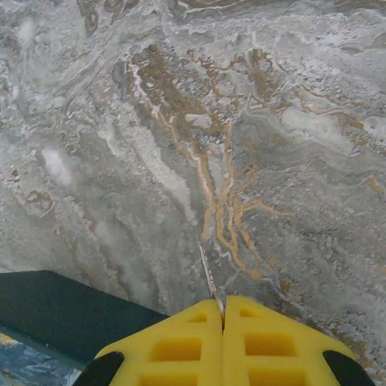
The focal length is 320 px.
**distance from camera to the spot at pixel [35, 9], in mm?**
Approximately 244 millimeters

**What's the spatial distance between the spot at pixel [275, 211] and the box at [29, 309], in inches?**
Approximately 4.5 inches

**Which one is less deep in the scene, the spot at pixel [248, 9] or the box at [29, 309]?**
The box at [29, 309]

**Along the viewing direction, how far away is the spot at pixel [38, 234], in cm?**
Approximately 20.7 centimeters

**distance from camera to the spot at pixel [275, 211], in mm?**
Approximately 157 millimeters

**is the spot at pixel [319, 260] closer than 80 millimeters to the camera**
No

